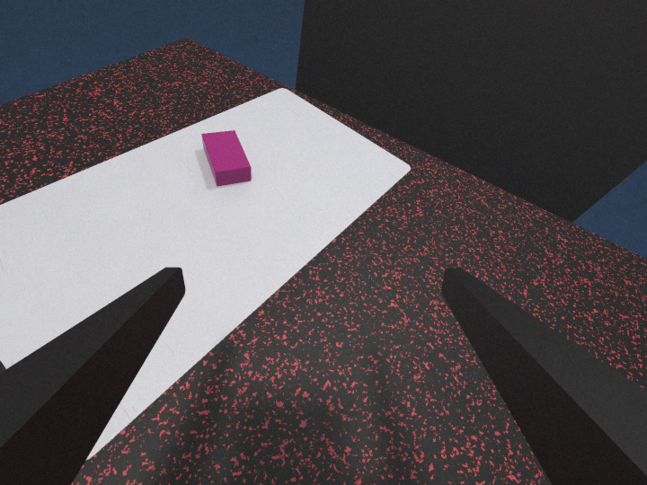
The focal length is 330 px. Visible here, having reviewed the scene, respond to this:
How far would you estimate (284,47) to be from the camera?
2.145m

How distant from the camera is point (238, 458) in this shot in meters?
0.182

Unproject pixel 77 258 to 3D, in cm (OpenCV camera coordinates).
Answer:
(-17.7, 1.1, 23.5)

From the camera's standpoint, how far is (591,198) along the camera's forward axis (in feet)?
2.122

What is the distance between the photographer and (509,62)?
22.47 inches

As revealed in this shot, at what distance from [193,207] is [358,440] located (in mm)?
218

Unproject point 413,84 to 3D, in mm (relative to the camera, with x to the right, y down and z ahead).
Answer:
(188, -327, 676)

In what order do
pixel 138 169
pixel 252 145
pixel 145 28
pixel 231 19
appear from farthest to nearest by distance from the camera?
pixel 231 19, pixel 145 28, pixel 252 145, pixel 138 169

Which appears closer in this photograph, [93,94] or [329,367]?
[329,367]

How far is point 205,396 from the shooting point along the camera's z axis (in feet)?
0.648

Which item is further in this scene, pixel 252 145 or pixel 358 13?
pixel 358 13

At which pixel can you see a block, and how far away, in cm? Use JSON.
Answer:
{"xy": [226, 158], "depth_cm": 29.8}

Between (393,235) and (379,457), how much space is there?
17.5 centimetres

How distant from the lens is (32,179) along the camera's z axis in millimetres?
271

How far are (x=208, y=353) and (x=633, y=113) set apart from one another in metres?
0.723

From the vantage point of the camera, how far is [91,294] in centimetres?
22.1

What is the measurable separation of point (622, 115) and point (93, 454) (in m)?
0.790

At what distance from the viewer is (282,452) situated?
0.614 feet
